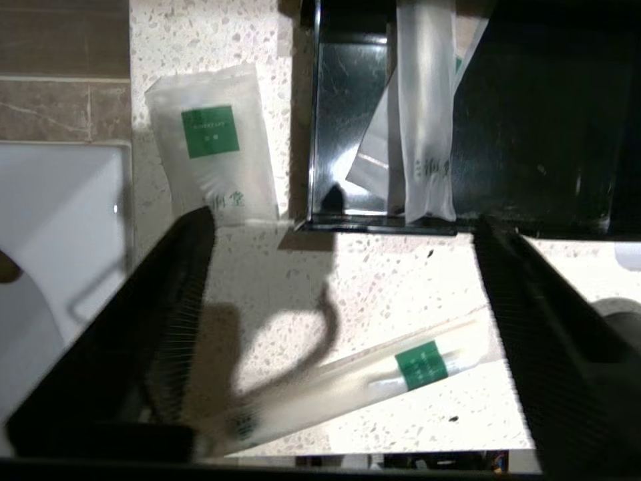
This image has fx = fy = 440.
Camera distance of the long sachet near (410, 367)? The depth is 0.282 m.
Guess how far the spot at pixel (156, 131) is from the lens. 0.258 m.
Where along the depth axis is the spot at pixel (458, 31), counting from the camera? Around 0.266 m.
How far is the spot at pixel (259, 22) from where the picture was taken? The camera is 0.265 m from the spot at pixel (259, 22).
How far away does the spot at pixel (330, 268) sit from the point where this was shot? That's 0.283 m.
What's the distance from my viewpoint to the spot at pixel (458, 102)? Depth: 0.274 m.
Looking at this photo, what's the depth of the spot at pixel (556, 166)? It's roughly 0.276 m from the lens.
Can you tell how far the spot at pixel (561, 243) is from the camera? 0.299 m, roughly.
